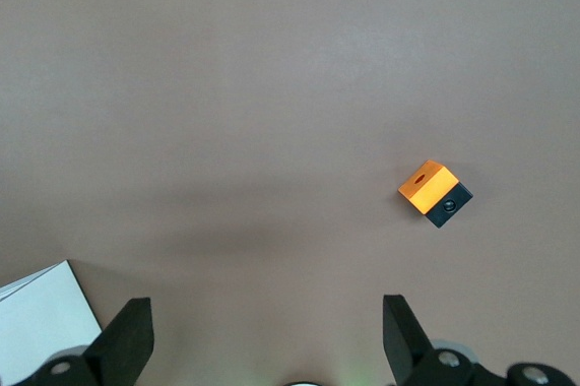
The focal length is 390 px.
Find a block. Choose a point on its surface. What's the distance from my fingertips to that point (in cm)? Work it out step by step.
Where the fingertips would meet: pixel (267, 303), depth ≈ 16.4 cm
Block: pixel (432, 189), depth ≈ 57.6 cm
Forward = object depth − fingertip depth = 57.6 − 16.4 = 41.2 cm
Right of the fingertips ≈ 21.4 cm
Down from the fingertips ≈ -1.7 cm
Straight-line distance = √(forward² + right² + down²) = √(41.2² + 21.4² + (-1.7)²) = 46.5 cm
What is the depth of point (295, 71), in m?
0.633
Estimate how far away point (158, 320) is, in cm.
70.1
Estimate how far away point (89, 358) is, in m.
0.115
